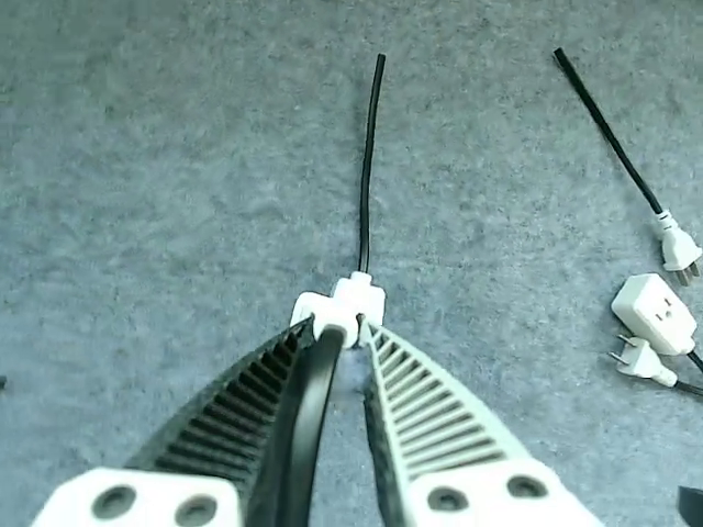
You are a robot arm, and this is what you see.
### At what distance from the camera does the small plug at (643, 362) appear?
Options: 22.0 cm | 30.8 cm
30.8 cm

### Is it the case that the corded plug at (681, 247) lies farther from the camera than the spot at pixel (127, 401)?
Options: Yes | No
Yes

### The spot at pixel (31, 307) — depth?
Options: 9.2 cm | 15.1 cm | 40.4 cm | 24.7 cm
24.7 cm

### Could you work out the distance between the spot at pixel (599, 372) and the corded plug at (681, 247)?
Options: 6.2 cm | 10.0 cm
10.0 cm

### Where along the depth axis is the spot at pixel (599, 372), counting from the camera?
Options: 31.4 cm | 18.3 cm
31.4 cm

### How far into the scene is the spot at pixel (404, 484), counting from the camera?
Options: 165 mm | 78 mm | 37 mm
78 mm

